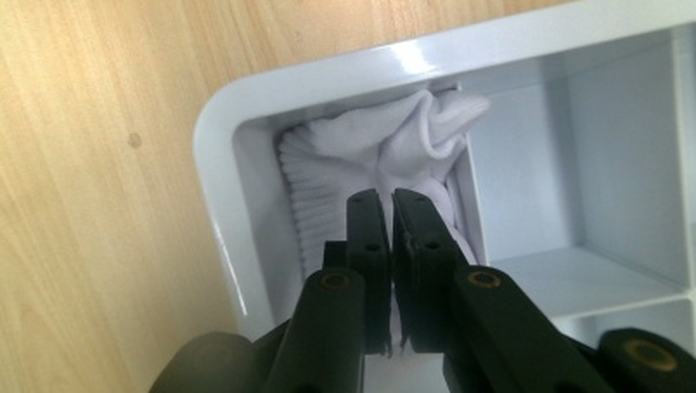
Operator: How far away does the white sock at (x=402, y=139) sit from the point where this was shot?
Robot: Approximately 9 centimetres.
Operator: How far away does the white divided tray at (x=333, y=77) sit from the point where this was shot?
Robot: Approximately 8 centimetres.
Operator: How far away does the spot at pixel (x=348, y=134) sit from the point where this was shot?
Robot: Approximately 9 centimetres.
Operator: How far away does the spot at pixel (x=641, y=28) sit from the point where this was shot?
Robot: Approximately 8 centimetres.
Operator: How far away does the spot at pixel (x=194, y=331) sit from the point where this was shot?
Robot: Approximately 18 centimetres.
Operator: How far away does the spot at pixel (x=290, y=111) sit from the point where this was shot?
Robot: Approximately 8 centimetres.
